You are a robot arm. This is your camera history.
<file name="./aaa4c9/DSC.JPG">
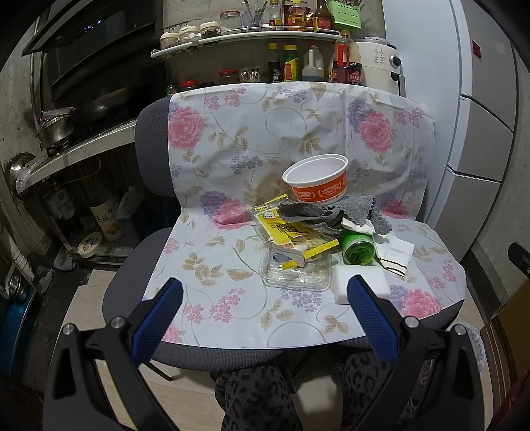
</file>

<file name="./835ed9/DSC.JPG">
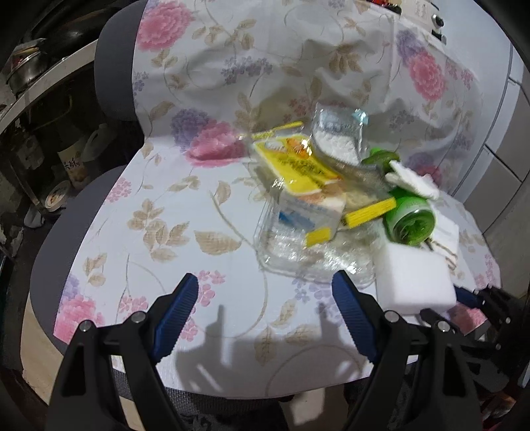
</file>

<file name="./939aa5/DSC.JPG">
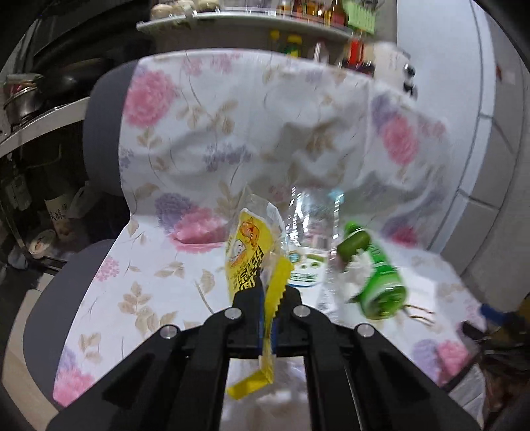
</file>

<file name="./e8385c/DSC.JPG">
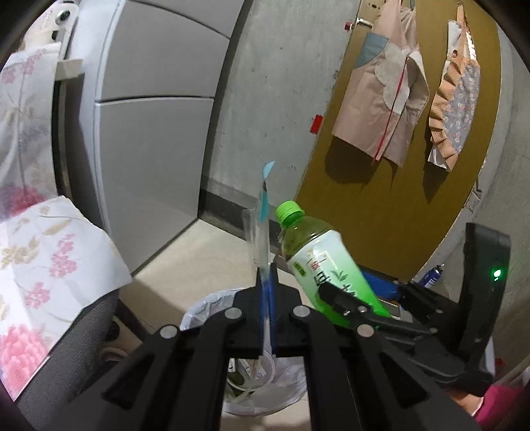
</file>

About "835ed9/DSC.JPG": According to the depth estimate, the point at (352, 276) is 191 mm from the camera.
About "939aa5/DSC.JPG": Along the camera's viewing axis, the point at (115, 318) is 197 mm out.
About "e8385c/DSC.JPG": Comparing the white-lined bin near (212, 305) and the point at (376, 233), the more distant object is the point at (376, 233).
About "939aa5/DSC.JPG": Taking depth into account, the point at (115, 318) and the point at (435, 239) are 729 mm apart.
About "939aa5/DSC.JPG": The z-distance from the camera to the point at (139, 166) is 294 mm.
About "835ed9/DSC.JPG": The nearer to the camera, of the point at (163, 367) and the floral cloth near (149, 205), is the point at (163, 367).
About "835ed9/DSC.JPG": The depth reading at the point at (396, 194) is 217 mm.
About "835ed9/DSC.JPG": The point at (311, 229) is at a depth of 217 mm.
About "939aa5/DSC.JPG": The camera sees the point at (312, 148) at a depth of 318 mm.
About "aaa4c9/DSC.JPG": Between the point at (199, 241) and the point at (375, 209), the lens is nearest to the point at (375, 209).
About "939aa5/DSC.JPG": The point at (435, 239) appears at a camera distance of 432 mm.
